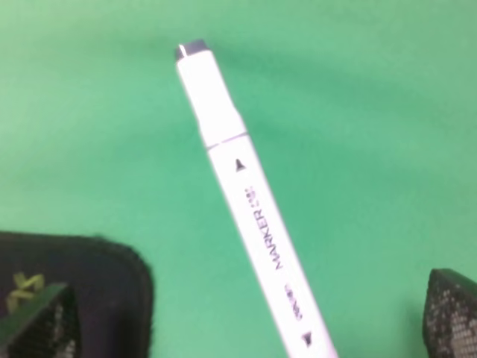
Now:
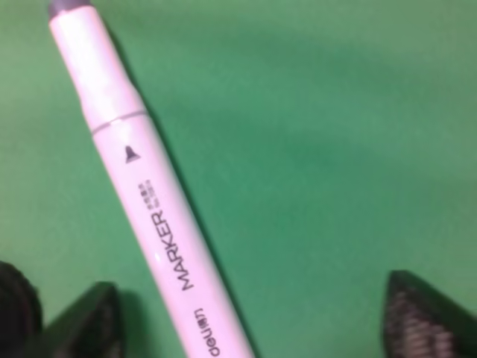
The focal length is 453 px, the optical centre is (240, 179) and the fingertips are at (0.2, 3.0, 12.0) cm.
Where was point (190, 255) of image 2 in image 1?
[281, 243]
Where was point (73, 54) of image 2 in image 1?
[194, 88]
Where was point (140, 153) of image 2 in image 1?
[246, 165]
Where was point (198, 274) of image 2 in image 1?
[287, 258]
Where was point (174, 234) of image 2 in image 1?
[269, 227]
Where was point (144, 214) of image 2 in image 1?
[249, 211]
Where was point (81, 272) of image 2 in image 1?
[187, 254]
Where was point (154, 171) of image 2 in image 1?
[256, 179]
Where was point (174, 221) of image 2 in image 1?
[270, 217]
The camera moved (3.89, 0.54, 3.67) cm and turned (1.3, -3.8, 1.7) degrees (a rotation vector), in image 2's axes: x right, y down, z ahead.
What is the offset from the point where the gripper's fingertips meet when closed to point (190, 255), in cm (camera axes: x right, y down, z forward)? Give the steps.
Match in image 1: (281, 243)
Lens distortion: small
Without the rotation = (281, 243) rotated by (-1.3, 3.8, -1.7) degrees = (314, 252)
Disparity in x = 314 - 190 = 124 px
Pixels from centre = 314 - 240 = 74 px
Depth = (focal length * move right - pixels from centre * move ahead) / disparity = (453 * 3.89 - 74 * 3.67) / 124 = (1762.17 - 271.58) / 124 = 1490.59 / 124 = 12.0 cm
Right of the camera = (x - centre x) * depth / focal length = (190 - 240) * 12.0 / 453 = -1.3 cm
Down from the camera = (y - centre y) * depth / focal length = (255 - 179) * 12.0 / 453 = 2.0 cm
Offset = (right, down, depth) - fingertips = (-1.3, 2.0, 12.0) - (0.2, 3.0, 12.0) = (-1.5, -1.0, 0.0) cm
Between the fingers? yes
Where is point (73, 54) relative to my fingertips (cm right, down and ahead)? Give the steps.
Match in image 1: (194, 88)
Lens distortion: small
Without the rotation = (194, 88) rotated by (-1.3, 3.8, -1.7) degrees = (222, 100)
Disparity in x = 222 - 73 = 149 px
Pixels from centre = 222 - 240 = -18 px
Depth = (focal length * move right - pixels from centre * move ahead) / disparity = (453 * 3.89 - (-18) * 3.67) / 149 = (1762.17 - (-66.06)) / 149 = 1828.23 / 149 = 12.3 cm
Right of the camera = (x - centre x) * depth / focal length = (73 - 240) * 12.3 / 453 = -4.5 cm
Down from the camera = (y - centre y) * depth / focal length = (54 - 179) * 12.3 / 453 = -3.4 cm
Offset = (right, down, depth) - fingertips = (-4.5, -3.4, 12.3) - (0.2, 3.0, 12.0) = (-4.7, -6.4, 0.3) cm
Between the fingers? no
